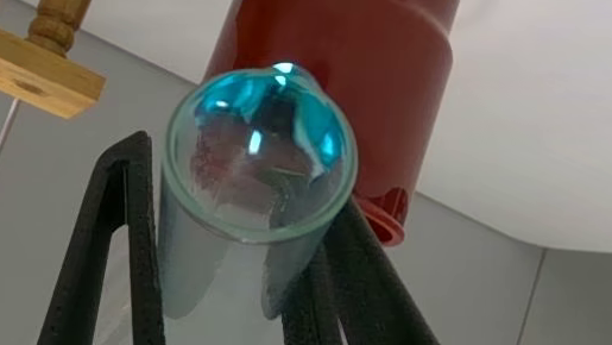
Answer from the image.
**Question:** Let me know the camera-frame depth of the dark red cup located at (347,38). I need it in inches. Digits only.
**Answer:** 9.3

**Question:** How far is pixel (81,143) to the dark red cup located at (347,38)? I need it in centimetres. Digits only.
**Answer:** 24.7

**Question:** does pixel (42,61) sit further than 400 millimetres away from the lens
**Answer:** No

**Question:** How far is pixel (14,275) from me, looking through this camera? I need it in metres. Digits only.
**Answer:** 0.414

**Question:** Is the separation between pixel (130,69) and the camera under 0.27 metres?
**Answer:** No

